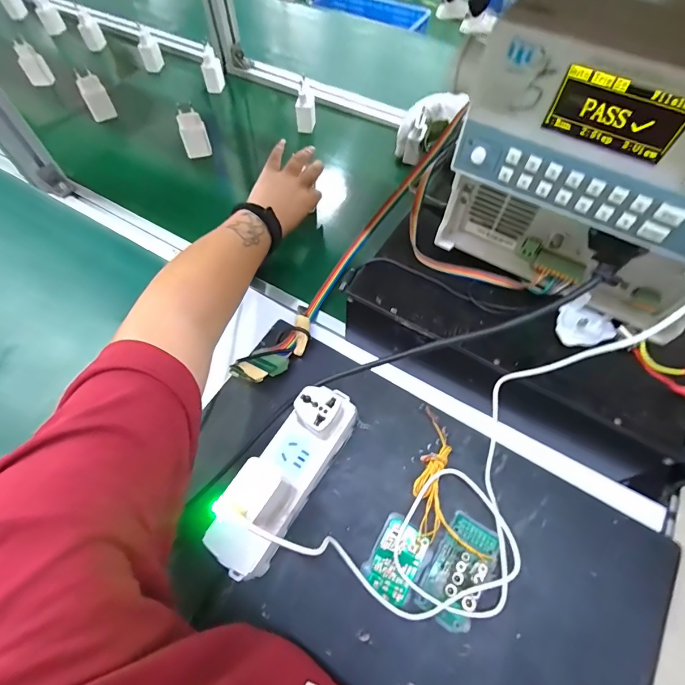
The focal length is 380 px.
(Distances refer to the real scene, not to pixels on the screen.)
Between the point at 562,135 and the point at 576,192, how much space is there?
0.116 ft

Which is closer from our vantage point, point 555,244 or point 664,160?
point 664,160

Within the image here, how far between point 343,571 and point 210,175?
69.4 centimetres

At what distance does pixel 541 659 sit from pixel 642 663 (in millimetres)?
76

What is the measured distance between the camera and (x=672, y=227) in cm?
21.9

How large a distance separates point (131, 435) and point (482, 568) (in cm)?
28.9

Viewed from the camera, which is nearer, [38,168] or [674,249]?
[674,249]

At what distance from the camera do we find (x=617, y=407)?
0.300 metres

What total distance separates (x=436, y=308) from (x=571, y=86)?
187mm

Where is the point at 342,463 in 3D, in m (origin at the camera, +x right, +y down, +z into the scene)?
(0.000, 0.119, 0.372)

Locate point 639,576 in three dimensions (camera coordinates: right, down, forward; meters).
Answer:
(0.252, 0.198, 0.320)

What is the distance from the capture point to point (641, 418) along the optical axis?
0.980 feet

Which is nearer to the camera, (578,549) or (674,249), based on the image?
(674,249)

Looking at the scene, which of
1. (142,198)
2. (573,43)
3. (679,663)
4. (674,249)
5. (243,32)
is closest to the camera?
(573,43)

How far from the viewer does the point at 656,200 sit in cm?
21.3

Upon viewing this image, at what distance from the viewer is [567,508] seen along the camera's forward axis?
0.348 meters

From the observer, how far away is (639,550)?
33.0 centimetres

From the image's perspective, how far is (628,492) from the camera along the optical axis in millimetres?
373

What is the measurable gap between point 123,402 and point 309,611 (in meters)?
0.236

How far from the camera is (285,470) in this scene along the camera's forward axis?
337mm

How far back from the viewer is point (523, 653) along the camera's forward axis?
0.984 ft

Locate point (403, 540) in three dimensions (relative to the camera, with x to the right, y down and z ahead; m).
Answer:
(0.053, 0.173, 0.331)

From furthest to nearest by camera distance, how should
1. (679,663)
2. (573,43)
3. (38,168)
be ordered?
1. (38,168)
2. (679,663)
3. (573,43)
